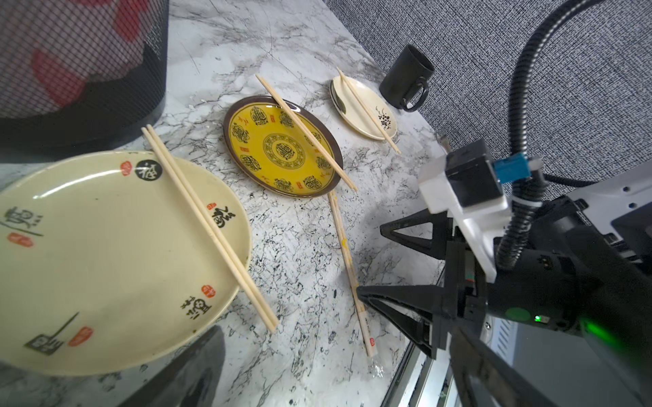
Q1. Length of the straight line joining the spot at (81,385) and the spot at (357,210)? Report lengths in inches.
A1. About 10.4 inches.

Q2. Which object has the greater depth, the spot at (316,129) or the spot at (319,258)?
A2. The spot at (316,129).

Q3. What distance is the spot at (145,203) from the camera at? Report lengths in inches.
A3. About 7.2 inches.

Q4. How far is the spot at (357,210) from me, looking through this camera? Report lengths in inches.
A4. About 12.0 inches.

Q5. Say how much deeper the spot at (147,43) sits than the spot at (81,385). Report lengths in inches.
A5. About 1.9 inches.

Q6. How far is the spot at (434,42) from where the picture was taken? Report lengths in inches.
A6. About 22.7 inches.

